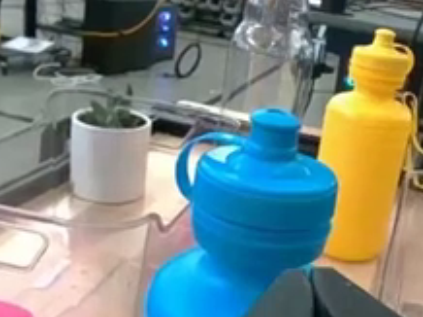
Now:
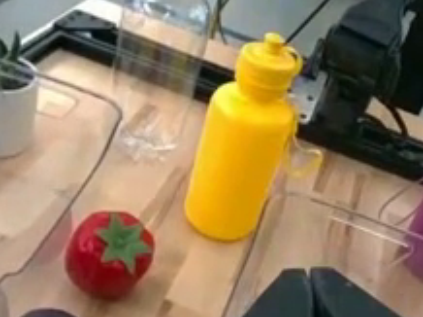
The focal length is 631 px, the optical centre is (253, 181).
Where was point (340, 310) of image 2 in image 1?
on the gripper
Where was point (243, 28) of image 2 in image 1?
hidden
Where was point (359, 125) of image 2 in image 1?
out of view
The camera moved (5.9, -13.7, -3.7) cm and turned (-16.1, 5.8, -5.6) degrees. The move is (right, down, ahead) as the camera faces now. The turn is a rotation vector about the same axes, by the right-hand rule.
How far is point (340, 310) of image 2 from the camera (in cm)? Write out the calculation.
Match in image 1: it moves with the camera, so can't triangulate
Depth by eye ≈ 8.7 cm
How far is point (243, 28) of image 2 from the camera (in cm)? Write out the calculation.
Match in image 1: hidden, so can't triangulate
Depth by eye ≈ 303.7 cm
